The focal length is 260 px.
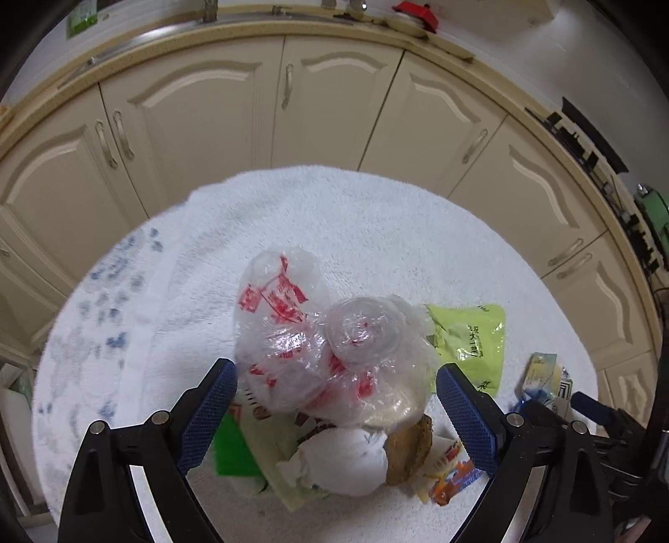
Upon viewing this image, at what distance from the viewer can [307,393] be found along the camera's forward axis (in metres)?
0.119

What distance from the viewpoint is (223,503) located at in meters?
0.115

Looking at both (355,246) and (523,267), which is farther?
(523,267)

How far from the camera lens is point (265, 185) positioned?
212 millimetres

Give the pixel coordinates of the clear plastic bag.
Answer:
[330,338]

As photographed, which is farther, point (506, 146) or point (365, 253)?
point (506, 146)

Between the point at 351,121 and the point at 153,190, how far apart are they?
2.274ft

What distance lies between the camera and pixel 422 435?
0.445ft

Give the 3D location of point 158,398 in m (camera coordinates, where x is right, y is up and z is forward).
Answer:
(-0.115, -0.066, 0.133)

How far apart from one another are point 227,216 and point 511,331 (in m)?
0.276

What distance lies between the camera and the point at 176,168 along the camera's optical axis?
579 mm

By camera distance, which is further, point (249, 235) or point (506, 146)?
point (506, 146)

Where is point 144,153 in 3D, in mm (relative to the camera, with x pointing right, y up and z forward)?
(-496, 371, 470)

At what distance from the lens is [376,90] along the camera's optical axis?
68.7 centimetres

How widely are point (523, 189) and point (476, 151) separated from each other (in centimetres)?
17.7

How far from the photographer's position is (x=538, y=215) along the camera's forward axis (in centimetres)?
54.3

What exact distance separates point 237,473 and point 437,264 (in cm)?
22.2

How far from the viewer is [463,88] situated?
0.501 meters
